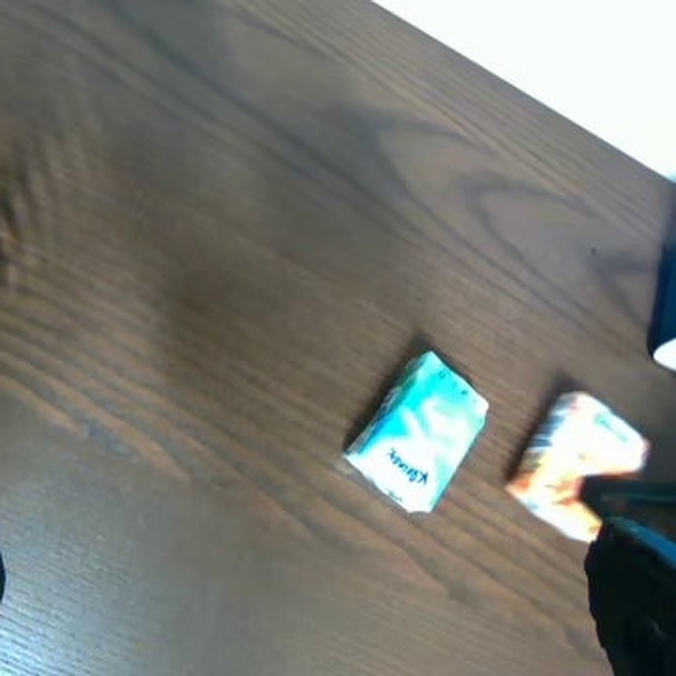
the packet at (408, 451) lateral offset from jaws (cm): 6.4 right
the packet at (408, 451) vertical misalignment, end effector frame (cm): 12.6 down
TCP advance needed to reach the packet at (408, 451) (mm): 197
